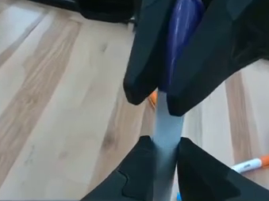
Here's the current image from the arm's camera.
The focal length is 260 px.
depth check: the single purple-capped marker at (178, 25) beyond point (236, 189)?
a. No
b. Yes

b

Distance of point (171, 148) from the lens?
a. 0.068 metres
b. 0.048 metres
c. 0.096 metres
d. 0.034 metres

c

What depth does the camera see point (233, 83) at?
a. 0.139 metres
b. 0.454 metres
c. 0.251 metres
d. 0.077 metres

b

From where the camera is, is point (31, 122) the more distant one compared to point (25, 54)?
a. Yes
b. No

b

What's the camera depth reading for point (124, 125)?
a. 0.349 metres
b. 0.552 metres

a

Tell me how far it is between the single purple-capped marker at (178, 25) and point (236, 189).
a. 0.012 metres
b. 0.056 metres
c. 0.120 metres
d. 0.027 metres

b

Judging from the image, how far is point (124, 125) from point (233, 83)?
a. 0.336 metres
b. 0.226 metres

b

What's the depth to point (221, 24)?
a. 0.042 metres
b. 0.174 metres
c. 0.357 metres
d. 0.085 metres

d

